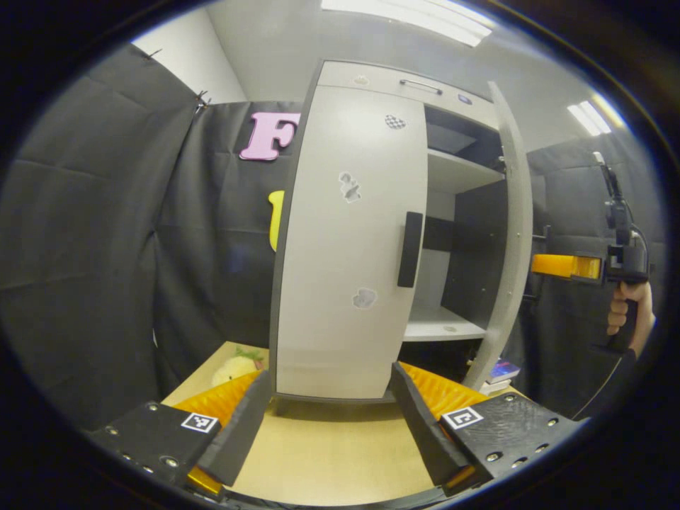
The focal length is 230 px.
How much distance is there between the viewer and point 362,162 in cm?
42.6

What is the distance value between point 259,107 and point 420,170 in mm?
1153

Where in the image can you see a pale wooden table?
[329,460]

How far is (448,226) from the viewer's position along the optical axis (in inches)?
29.34

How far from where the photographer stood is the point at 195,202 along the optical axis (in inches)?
33.85

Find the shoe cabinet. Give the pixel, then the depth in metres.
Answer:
(370, 234), 0.437 metres

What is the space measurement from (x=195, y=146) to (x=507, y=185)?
1305 mm

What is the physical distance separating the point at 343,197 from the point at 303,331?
319mm

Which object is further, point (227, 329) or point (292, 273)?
point (227, 329)

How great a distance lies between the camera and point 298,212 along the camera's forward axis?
16.62 inches

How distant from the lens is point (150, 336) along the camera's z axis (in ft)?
2.212

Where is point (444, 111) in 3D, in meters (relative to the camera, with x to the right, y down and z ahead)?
(0.285, -0.431, 0.439)

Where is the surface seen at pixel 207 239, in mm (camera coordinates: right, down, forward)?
(-592, -84, 894)

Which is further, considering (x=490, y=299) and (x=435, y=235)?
(x=435, y=235)

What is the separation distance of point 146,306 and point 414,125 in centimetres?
120.0

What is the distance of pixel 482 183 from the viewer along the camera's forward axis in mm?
560

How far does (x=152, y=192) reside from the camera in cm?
71.1

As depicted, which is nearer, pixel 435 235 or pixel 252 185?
pixel 435 235

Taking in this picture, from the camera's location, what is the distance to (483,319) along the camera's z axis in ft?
1.754
